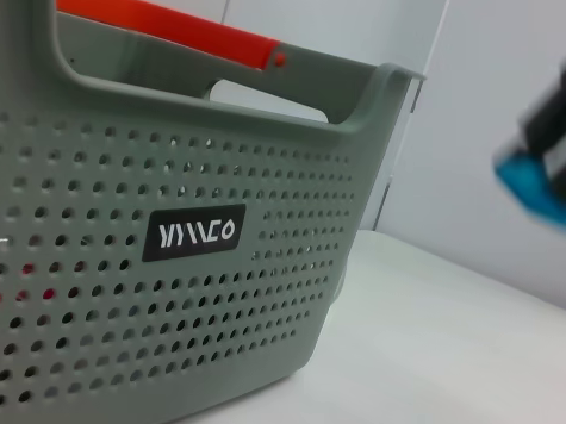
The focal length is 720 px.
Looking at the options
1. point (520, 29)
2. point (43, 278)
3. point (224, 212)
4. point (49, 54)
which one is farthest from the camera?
point (520, 29)

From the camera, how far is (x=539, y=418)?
0.502 meters

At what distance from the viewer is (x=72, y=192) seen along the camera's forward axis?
24.9 centimetres

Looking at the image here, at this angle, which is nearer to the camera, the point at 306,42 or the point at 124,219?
the point at 124,219

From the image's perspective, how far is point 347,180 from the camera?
1.286 ft

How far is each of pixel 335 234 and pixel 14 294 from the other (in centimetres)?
19.9

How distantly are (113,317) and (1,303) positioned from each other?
5.0cm

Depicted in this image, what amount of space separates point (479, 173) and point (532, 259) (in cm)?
11.9

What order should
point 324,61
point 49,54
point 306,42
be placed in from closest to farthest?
point 49,54
point 324,61
point 306,42

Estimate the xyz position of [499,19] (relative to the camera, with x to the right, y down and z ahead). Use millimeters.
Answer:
(256, -228, 876)

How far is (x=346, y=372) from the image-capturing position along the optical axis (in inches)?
18.88

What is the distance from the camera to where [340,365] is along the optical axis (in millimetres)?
488

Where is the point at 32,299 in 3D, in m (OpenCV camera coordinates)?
(-0.088, 0.031, 0.253)

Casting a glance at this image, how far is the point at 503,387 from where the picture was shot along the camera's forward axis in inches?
21.22

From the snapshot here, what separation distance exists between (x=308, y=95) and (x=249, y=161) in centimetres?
18.4

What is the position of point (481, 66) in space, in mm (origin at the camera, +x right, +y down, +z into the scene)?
(239, -176, 891)

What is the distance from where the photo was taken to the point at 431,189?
3.062 ft

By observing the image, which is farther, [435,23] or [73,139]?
[435,23]

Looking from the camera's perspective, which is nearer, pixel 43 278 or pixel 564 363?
pixel 43 278

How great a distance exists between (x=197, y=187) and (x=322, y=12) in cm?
47.8

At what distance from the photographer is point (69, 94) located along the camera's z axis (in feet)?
0.760

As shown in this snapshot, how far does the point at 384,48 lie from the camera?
0.839 m

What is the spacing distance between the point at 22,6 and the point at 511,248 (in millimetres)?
763
